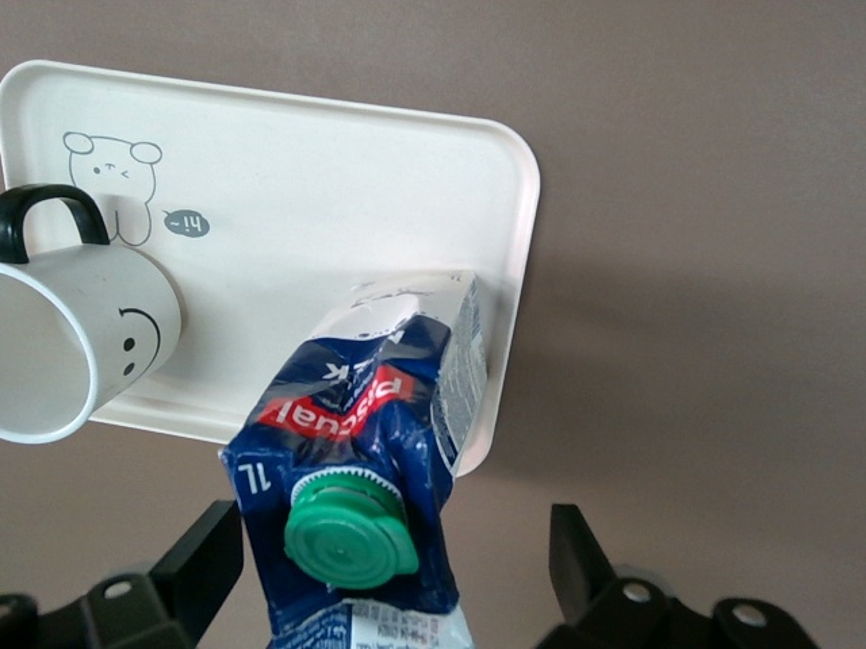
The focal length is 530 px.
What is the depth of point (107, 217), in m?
0.317
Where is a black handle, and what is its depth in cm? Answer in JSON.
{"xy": [16, 202], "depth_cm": 24.9}
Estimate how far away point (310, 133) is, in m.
0.290
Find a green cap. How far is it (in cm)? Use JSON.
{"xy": [347, 537], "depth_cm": 13.1}
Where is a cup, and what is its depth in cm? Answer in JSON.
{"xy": [88, 310], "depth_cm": 25.4}
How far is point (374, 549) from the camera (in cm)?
13.1
